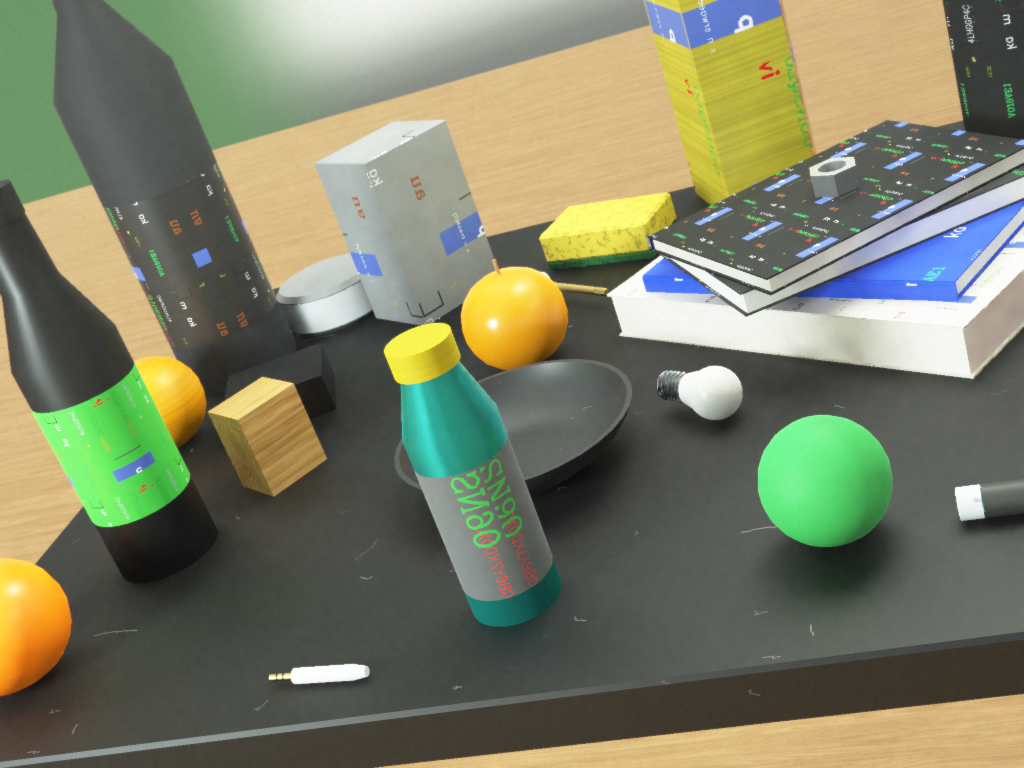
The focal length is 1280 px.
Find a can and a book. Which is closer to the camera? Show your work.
Can: at (324, 297), depth ≈ 97.8 cm
Book: at (828, 230), depth ≈ 69.4 cm
Compare the depths: 69.4 < 97.8
Answer: book
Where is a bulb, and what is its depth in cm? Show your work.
Position in the image: (703, 391)
Endpoints: (700, 370), (700, 415)
Size in the image = 415 - 370 = 45 px
Actual size ≈ 2.4 cm
Distance = focal length * actual size / size in the image = 1280 * 2.4 / 45 = 68.3 cm
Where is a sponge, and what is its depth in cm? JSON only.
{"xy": [606, 231], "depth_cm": 92.3}
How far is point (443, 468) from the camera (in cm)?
54.5
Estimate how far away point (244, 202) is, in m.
4.545
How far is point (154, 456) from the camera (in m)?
0.708
